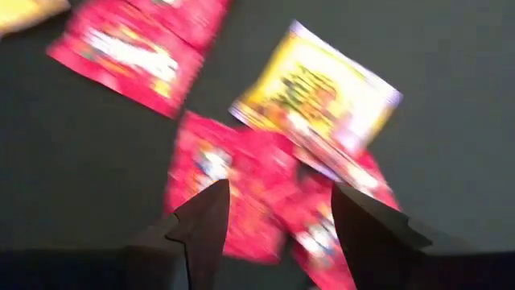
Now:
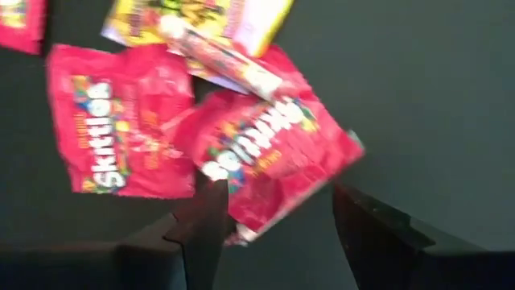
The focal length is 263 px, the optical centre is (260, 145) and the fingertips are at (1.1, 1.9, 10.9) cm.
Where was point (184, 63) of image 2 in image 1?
[295, 149]
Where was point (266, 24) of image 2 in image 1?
[364, 134]
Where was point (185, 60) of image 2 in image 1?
[297, 147]
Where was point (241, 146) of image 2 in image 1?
[331, 224]
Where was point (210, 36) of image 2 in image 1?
[323, 135]
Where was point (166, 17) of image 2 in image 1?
[293, 115]
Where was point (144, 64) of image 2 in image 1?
[262, 145]
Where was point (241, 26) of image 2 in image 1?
[346, 132]
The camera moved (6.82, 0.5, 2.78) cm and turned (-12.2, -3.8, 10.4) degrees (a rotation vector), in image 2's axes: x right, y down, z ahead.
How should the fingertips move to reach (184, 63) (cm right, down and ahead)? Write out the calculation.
In image 1: (295, 149)
Lens distortion: small
Without the rotation = (295, 149) rotated by (12.2, 3.8, -10.4) degrees = (309, 84)
Shift in x = 309 − 184 = 125 px
Pixels from centre = 309 − 260 = 49 px
Depth = (focal length × move right − pixels from centre × move ahead) / shift = (263 × 6.82 − 49 × 2.78) / 125 = (1793.66 − 136.22) / 125 = 1657.44 / 125 = 13.3 cm
Right of the camera = (x − centre x) × depth / focal length = (184 − 260) × 13.3 / 263 = -3.8 cm
Down from the camera = (y − centre y) × depth / focal length = (63 − 145) × 13.3 / 263 = -4.1 cm
From the fingertips = (right, down, depth) − fingertips = (-3.8, -4.1, 13.3) − (1.1, 1.9, 10.9) = (-4.9, -6.0, 2.4) cm
Between the fingers? no
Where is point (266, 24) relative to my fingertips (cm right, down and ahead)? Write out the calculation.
In image 1: (364, 134)
Lens distortion: small
Without the rotation = (364, 134) rotated by (12.2, 3.8, -10.4) degrees = (380, 54)
Shift in x = 380 − 266 = 114 px
Pixels from centre = 380 − 260 = 120 px
Depth = (focal length × move right − pixels from centre × move ahead) / shift = (263 × 6.82 − 120 × 2.78) / 114 = (1793.66 − 333.6) / 114 = 1460.06 / 114 = 12.8 cm
Right of the camera = (x − centre x) × depth / focal length = (266 − 260) × 12.8 / 263 = 0.3 cm
Down from the camera = (y − centre y) × depth / focal length = (24 − 145) × 12.8 / 263 = -5.9 cm
From the fingertips = (right, down, depth) − fingertips = (0.3, -5.9, 12.8) − (1.1, 1.9, 10.9) = (-0.8, -7.8, 1.9) cm
Between the fingers? no
